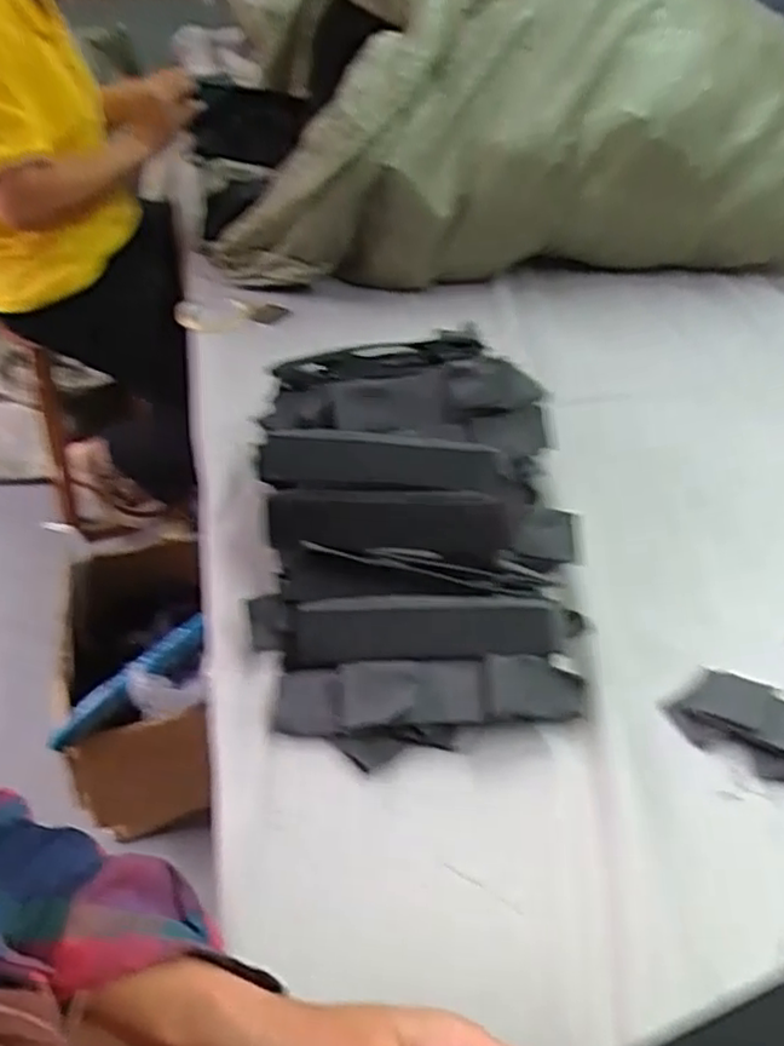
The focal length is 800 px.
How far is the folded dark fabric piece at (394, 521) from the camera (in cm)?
61.9
